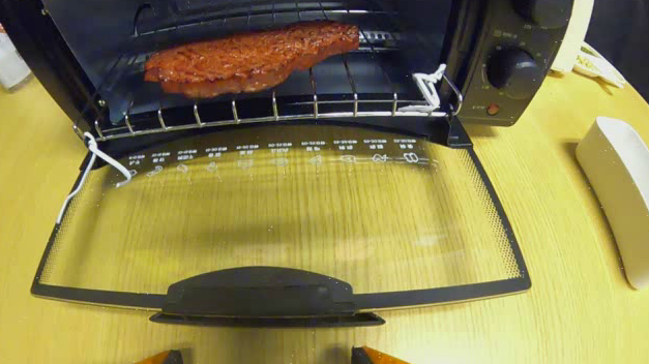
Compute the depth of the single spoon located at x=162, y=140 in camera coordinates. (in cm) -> Not in view.
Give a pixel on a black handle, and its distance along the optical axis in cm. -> x=266, y=298, 16.9 centimetres
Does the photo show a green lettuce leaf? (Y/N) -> N.
